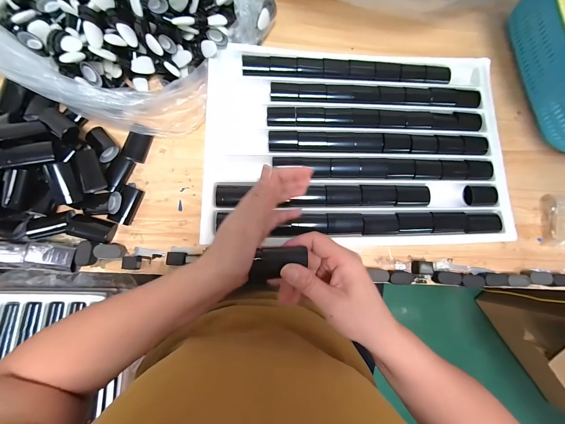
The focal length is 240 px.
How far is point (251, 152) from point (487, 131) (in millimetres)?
418

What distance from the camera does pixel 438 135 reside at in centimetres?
42.1

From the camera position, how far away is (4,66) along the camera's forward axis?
13.42 inches

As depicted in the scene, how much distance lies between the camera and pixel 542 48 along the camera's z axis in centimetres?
42.3

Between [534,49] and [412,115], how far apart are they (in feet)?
0.856

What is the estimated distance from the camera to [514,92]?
0.474m

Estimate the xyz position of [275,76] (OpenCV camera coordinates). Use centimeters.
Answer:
(-1.2, -23.3, 41.8)

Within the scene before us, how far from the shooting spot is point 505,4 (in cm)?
48.5

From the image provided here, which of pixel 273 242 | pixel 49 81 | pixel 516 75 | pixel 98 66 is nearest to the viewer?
pixel 273 242

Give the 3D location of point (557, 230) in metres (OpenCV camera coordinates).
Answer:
(0.463, 0.031, 0.410)

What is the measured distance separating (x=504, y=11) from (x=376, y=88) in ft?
1.136

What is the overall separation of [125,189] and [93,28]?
0.229 metres

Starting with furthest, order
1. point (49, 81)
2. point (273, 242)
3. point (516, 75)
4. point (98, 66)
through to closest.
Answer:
point (516, 75)
point (98, 66)
point (49, 81)
point (273, 242)

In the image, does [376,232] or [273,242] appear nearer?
[273,242]

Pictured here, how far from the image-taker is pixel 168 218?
0.385 m

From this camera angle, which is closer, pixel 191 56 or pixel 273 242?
pixel 273 242

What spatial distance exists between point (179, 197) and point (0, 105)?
29.2 centimetres

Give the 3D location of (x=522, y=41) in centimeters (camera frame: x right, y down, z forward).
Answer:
(45.4, -32.4, 46.2)

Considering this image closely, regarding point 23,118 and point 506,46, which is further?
point 506,46

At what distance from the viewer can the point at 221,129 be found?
394 millimetres

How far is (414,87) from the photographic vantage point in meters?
0.437

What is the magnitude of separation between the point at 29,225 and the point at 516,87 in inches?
34.55

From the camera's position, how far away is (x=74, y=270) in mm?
355
